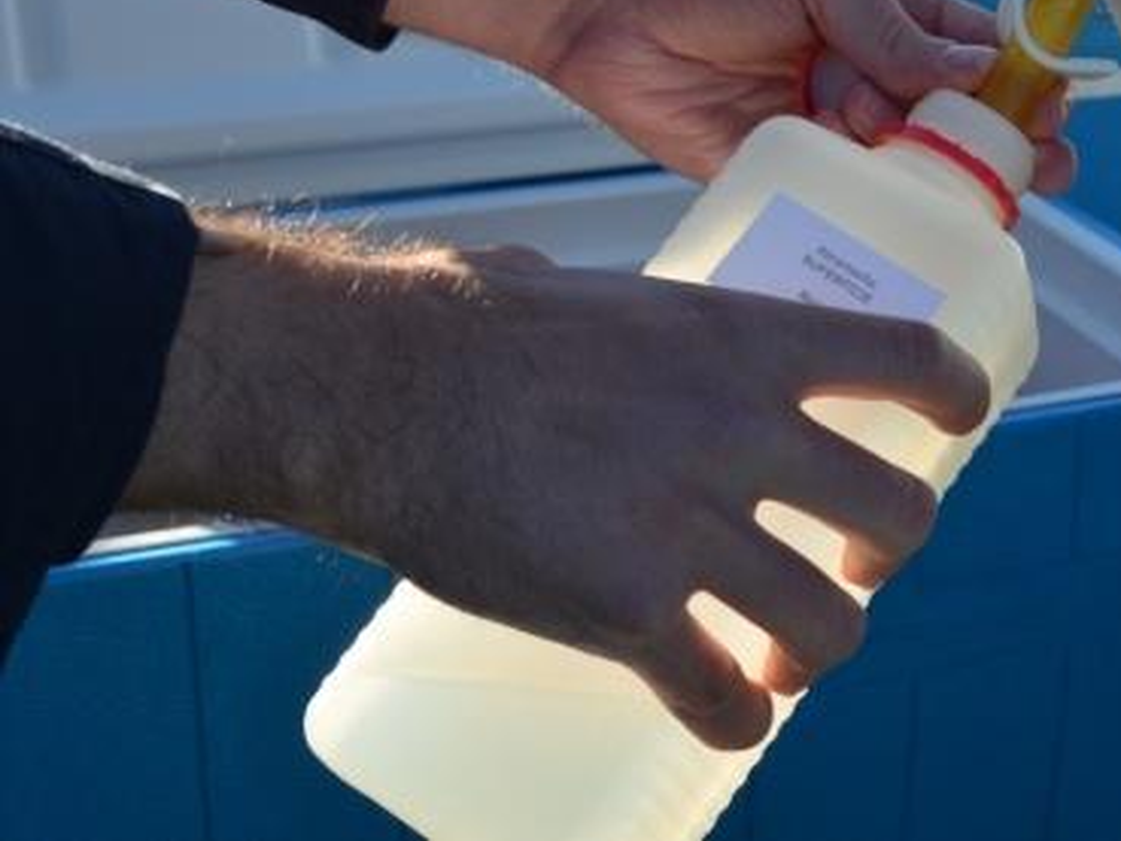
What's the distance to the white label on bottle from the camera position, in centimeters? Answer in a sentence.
The camera depth at the white label on bottle is 98.2 cm.

